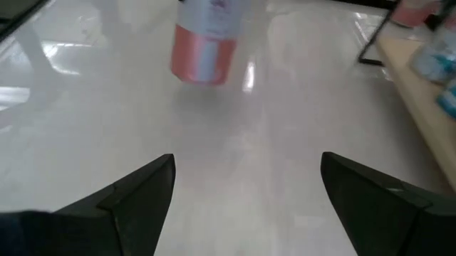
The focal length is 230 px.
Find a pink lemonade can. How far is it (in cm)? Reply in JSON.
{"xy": [208, 24], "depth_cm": 21.4}
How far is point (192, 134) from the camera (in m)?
0.251
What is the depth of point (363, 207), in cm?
7.9
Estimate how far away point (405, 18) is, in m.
0.447
